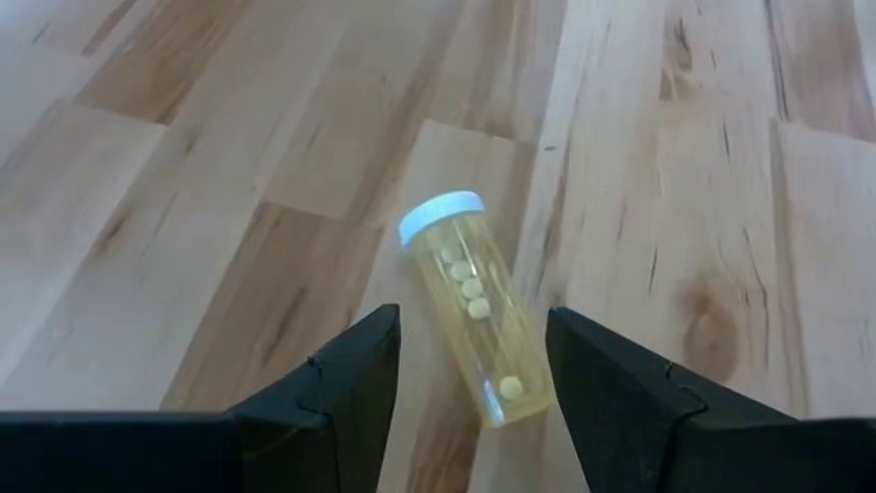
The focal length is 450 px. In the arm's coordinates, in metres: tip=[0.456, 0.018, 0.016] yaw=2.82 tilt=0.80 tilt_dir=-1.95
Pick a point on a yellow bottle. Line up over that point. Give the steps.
Yellow bottle: at (478, 304)
Where the gripper would land: (471, 349)
Error right in the image ≈ 0.002 m
Error up in the image ≈ 0.013 m
Image right, in the arm's axes = (cos(yaw), sin(yaw)) = (cos(2.82), sin(2.82)) = (-0.949, 0.316)
Image up, in the arm's axes = (-sin(yaw), cos(yaw)) = (-0.316, -0.949)
Move = error right × image right + error up × image up = 0.002 × (-0.949, 0.316) + 0.013 × (-0.316, -0.949) = (-0.006, -0.012) m
Target = tip + move = (0.456, 0.018) + (-0.006, -0.012) = (0.450, 0.006) m
Length of the move = √((-0.006)² + (-0.012)²) = 0.013 m
Lined up to begin with (within 0.02 m)? 0.013 < 0.02, so yes
